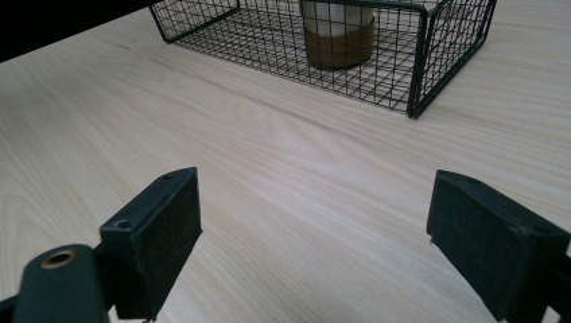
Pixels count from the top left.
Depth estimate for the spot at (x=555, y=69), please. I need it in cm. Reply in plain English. Around 23.3 cm.
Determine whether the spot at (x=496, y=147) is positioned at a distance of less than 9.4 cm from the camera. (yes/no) No
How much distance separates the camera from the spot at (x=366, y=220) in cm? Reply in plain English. It's about 16.2 cm away.
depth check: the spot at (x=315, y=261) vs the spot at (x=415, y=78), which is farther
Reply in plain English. The spot at (x=415, y=78) is further.
